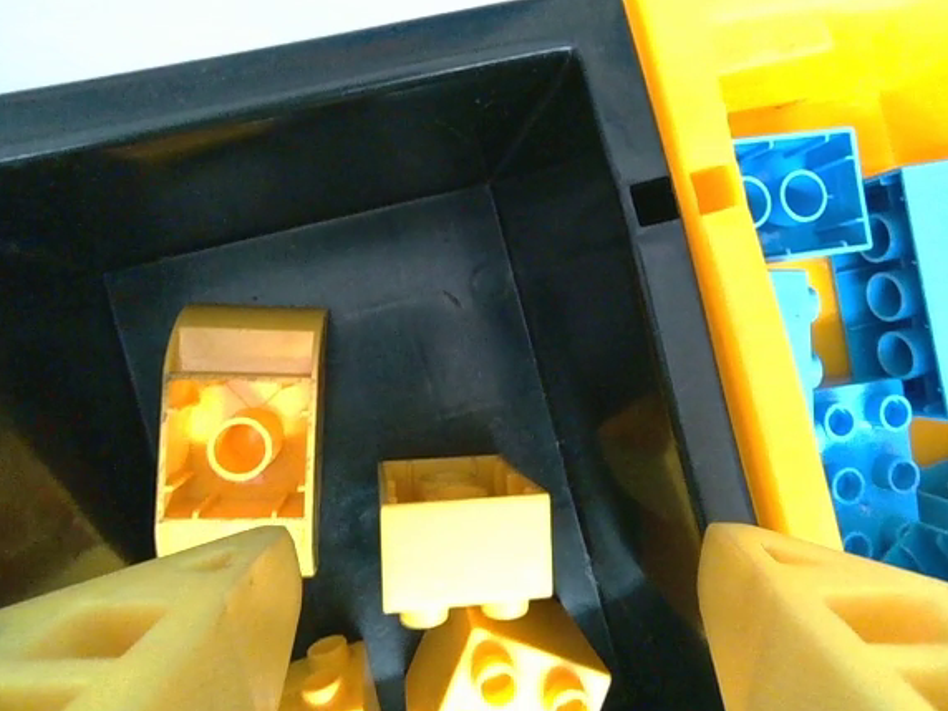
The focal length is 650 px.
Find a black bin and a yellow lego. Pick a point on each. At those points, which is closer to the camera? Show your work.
Black bin: at (448, 181), depth ≈ 16.1 cm
Yellow lego: at (463, 521), depth ≈ 12.0 cm
Depths: 12.0 < 16.1
Closer: yellow lego
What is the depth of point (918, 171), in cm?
16.1
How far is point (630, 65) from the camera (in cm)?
10.0
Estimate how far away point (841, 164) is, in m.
0.17
